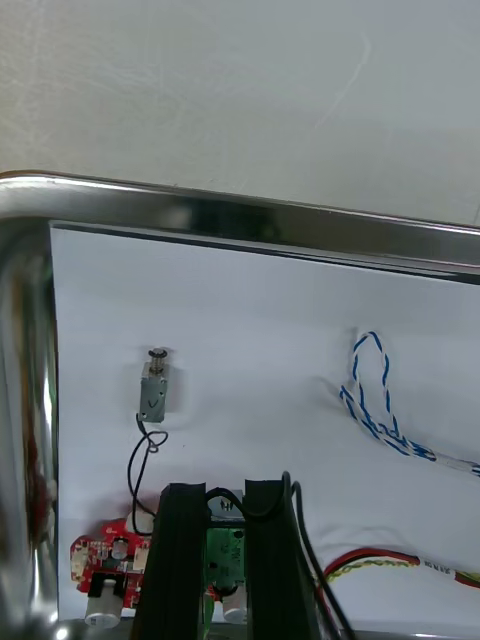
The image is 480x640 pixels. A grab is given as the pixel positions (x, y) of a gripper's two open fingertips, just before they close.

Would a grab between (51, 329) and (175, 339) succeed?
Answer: No

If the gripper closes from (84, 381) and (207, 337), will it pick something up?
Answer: No

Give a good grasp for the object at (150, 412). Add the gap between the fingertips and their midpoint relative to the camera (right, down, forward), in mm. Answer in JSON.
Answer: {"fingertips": [[115, 376], [197, 385]], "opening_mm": 32, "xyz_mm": [-29, 28, 155]}

